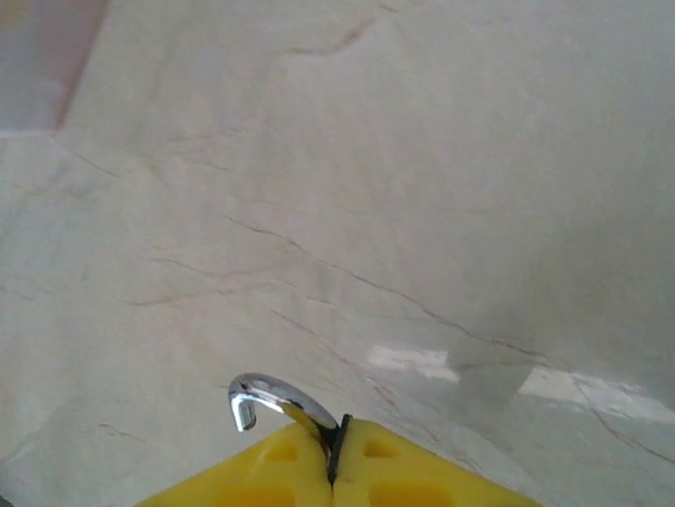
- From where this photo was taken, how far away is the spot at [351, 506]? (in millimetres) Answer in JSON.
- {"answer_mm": 66}
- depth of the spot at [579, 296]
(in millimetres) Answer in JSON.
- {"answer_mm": 111}
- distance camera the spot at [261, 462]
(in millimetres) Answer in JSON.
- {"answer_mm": 77}
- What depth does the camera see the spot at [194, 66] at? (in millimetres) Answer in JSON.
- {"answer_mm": 162}
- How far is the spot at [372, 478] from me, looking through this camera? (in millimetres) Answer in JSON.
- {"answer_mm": 72}
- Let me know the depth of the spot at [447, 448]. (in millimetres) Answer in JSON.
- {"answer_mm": 138}
